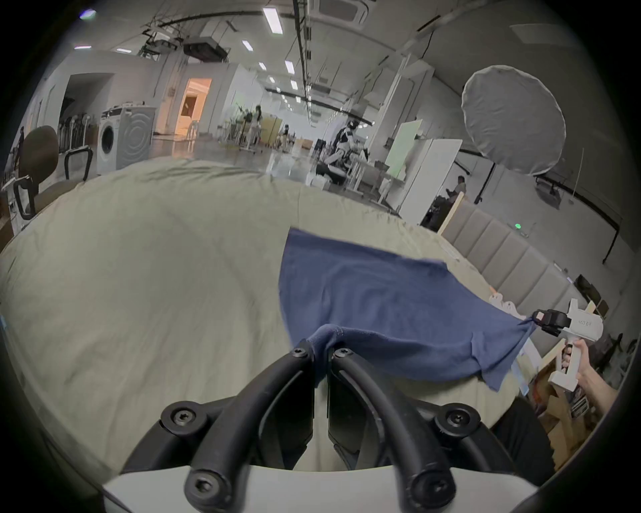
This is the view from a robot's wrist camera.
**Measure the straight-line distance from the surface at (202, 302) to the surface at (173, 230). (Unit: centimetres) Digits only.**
20.3

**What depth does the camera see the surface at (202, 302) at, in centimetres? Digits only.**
22.1

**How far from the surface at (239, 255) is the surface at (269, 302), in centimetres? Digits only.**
11.8

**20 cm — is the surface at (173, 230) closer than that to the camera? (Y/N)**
N

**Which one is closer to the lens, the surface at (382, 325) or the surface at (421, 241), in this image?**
surface at (382, 325)

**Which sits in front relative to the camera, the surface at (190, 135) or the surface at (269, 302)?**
surface at (269, 302)

